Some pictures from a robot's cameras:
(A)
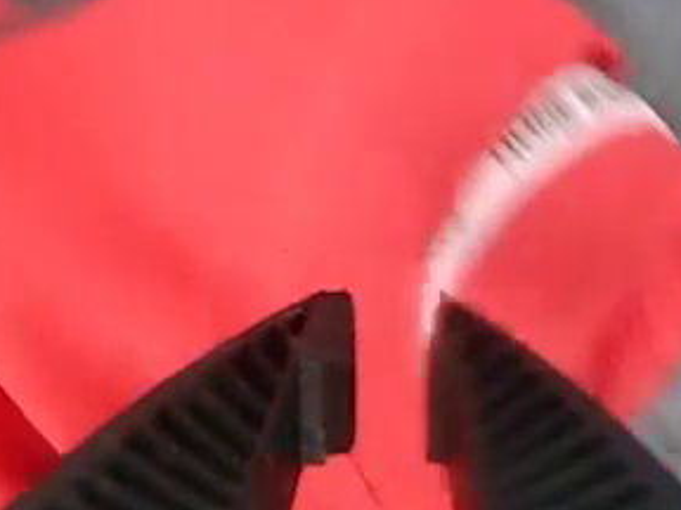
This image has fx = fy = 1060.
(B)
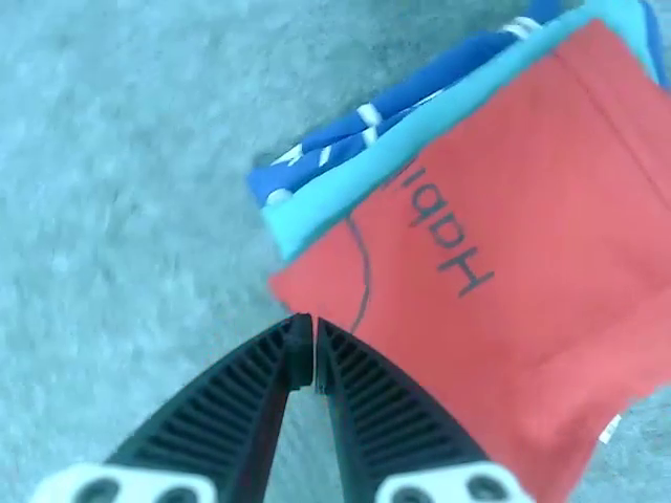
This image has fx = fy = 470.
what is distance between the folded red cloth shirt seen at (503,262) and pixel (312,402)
13.0 cm
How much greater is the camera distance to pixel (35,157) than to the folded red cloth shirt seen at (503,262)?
5.0 cm
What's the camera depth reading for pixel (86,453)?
26.2 cm
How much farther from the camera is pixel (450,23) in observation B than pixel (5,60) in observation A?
5.7 cm
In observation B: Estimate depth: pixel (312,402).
25.2 cm
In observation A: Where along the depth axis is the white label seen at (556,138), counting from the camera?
15.7 cm
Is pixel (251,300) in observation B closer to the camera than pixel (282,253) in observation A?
no
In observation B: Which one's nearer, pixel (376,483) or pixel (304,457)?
pixel (376,483)
